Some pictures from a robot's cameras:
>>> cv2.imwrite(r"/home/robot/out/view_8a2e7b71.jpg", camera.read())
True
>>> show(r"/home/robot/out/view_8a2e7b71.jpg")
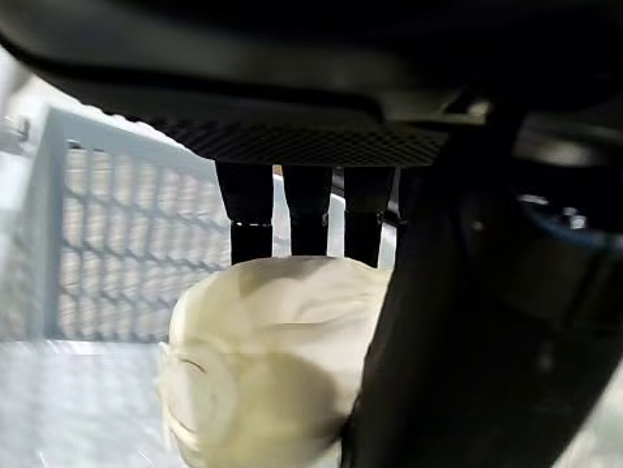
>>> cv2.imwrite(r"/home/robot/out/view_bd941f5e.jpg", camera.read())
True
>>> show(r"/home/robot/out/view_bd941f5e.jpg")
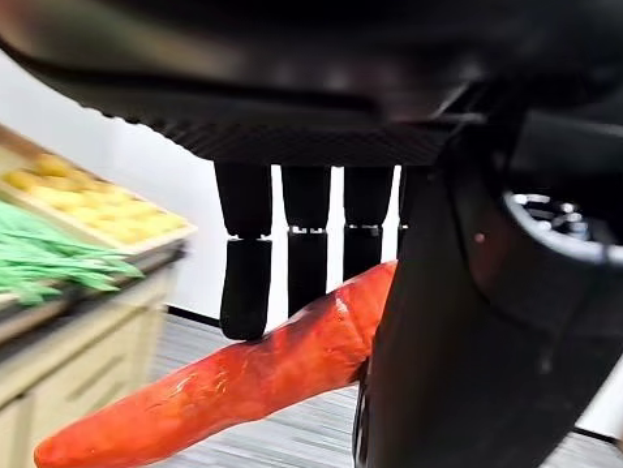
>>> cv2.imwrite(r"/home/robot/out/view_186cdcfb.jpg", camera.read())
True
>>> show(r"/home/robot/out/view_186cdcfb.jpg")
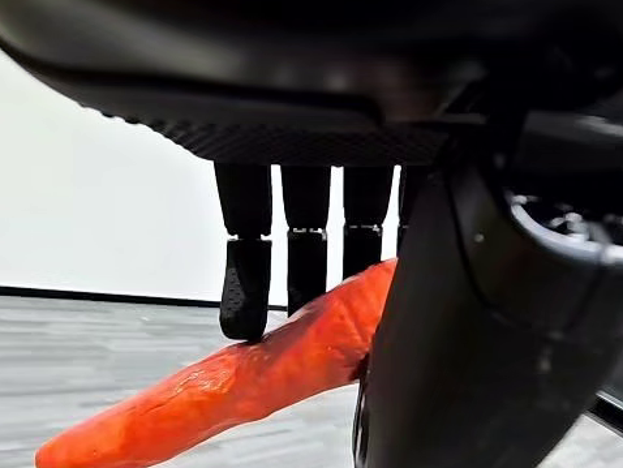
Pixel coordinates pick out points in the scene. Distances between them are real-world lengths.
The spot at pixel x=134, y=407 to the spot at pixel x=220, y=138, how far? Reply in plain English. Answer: It's about 92 mm.
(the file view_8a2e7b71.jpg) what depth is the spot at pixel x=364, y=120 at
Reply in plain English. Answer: 62 mm from the camera.
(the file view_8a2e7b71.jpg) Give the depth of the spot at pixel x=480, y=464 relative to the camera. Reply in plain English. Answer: Around 62 mm.
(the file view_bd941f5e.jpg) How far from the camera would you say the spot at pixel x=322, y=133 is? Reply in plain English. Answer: I'd say 78 mm.
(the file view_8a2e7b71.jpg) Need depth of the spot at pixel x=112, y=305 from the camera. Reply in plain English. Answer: I'd say 325 mm.
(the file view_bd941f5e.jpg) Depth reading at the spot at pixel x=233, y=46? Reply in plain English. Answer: It's about 50 mm away.
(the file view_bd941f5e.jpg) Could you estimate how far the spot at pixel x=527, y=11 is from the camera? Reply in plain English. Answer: 44 mm, roughly.
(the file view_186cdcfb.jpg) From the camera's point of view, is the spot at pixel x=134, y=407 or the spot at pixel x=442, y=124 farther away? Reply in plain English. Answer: The farther one is the spot at pixel x=134, y=407.
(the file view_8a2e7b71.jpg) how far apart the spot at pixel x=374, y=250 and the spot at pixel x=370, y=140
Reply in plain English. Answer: approx 95 mm
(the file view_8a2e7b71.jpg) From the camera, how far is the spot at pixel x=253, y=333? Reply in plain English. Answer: About 100 mm from the camera.
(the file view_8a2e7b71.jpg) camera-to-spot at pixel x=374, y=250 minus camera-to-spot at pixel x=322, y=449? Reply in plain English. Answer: My estimate is 70 mm.
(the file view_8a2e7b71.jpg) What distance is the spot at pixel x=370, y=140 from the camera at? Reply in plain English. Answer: Its depth is about 73 mm.
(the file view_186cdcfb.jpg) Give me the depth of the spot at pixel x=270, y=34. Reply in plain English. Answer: About 51 mm from the camera.
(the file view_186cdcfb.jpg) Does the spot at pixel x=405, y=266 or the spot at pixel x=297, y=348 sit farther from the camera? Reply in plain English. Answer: I think the spot at pixel x=297, y=348.
